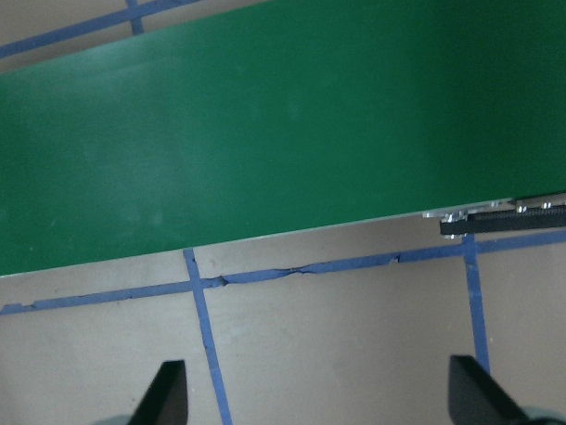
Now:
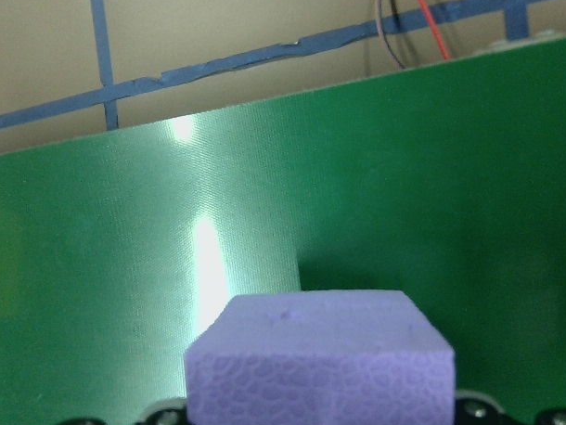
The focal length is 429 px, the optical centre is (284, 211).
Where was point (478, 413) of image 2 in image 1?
on the gripper
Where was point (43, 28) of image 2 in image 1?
out of view
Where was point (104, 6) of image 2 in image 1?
out of view
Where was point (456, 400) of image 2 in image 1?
on the gripper
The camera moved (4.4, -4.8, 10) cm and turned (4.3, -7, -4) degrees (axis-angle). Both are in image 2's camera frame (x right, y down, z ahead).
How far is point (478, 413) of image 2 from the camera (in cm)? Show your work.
Same point in image 1: it moves with the camera, so can't triangulate
Depth by eye: about 10.7 cm
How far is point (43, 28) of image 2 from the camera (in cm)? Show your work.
Same point in image 1: out of view, so can't triangulate
Depth by eye: about 29.7 cm
